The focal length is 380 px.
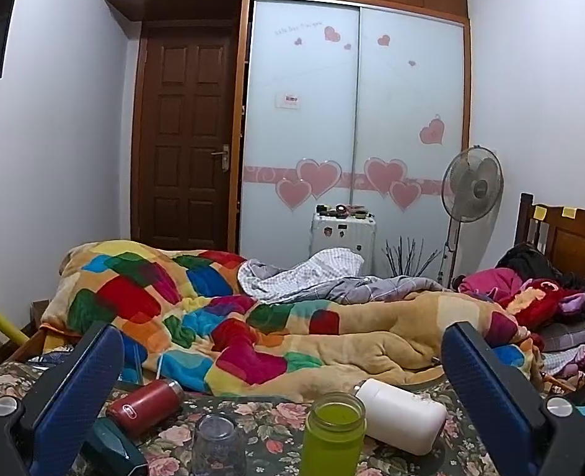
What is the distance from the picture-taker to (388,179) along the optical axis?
240.4cm

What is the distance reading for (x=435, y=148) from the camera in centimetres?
237.5

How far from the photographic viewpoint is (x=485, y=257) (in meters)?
2.147

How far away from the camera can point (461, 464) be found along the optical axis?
447 mm

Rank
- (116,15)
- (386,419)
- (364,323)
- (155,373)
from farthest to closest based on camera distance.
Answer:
(116,15)
(364,323)
(155,373)
(386,419)

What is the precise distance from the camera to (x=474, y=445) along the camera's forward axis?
547mm

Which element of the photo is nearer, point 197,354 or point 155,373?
point 155,373

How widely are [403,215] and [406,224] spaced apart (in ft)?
0.235

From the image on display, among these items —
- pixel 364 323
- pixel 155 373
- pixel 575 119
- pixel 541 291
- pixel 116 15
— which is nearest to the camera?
pixel 155 373

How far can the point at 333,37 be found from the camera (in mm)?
2205

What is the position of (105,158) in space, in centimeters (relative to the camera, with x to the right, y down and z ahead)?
(-139.9, -58.2, 257.2)

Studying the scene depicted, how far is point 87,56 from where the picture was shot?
2015 millimetres

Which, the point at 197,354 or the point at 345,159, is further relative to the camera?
the point at 345,159

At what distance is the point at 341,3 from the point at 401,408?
240.2 cm

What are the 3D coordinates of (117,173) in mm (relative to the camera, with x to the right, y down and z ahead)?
(-1410, -508, 2817)

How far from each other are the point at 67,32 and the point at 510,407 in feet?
7.971

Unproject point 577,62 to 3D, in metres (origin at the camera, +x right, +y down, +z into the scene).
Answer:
(1.285, -0.756, 1.209)

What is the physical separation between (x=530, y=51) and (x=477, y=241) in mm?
1218

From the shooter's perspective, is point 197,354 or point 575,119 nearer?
point 197,354

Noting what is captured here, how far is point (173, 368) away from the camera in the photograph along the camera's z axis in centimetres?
78.6

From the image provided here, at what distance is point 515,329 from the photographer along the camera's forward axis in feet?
2.982

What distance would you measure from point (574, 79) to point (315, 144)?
1.584 metres

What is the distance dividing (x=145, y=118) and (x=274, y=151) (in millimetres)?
1250
